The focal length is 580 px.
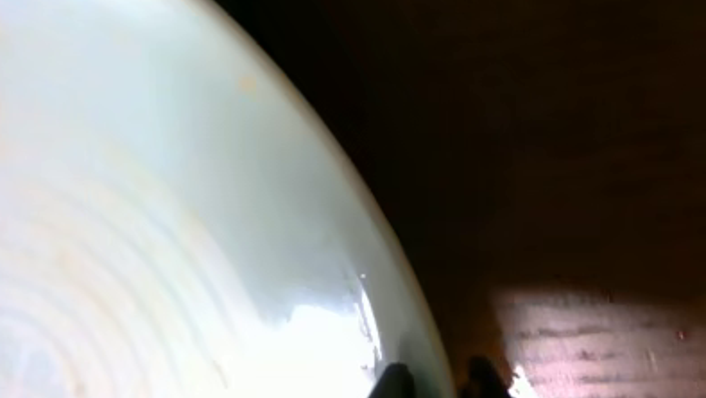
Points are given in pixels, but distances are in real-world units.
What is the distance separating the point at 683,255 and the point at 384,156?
0.055m

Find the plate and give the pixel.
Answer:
(90, 268)

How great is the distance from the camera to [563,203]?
0.097 m

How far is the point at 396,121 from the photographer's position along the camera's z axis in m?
0.105

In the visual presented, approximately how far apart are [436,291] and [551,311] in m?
0.022

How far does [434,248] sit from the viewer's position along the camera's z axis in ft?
0.355

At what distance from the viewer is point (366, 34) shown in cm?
10.3

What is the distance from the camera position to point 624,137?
90 mm

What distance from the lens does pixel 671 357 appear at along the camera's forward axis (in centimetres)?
9.7

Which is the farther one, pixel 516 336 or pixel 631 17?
pixel 516 336

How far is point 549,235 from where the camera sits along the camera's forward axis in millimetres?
99

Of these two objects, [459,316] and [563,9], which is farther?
[459,316]

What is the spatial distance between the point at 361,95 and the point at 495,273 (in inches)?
1.60

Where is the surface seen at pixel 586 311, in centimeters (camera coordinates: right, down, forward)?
(4.2, 2.0, 10.1)

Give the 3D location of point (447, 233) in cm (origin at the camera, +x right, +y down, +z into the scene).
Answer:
(1.8, 0.6, 10.7)

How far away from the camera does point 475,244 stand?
0.105 metres
